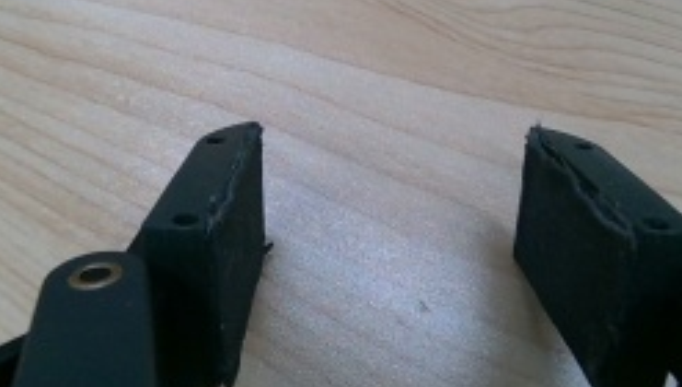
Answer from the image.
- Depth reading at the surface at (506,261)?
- 10.8 cm
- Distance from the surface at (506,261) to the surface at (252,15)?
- 8.1 cm
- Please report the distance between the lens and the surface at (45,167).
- 11.8 cm
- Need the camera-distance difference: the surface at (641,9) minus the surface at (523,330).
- 4.1 cm
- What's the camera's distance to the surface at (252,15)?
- 14.1 cm
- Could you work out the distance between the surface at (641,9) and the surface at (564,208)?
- 9.0 cm
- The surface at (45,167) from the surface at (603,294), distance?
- 10.2 cm
